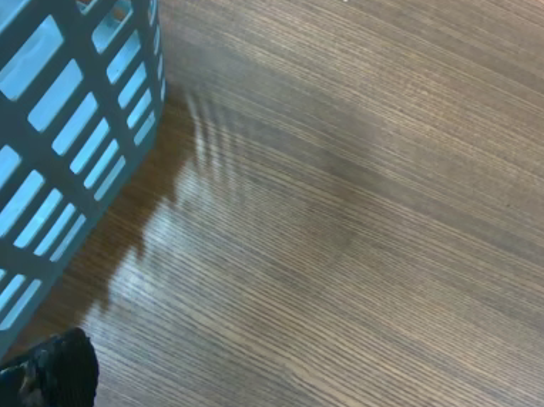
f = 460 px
Question: Estimate how far the grey plastic lattice basket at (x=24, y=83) sits to the left or right of the gripper tips.
Answer: 3.9 in to the left

Question: If the end effector travels 2 in straight along where it's pointed, does it stop short of the grey plastic lattice basket?
Answer: yes

Question: Compute the up-down displacement of the grey plastic lattice basket from the gripper's pointing axis in the tool frame.
Answer: 1.5 in up

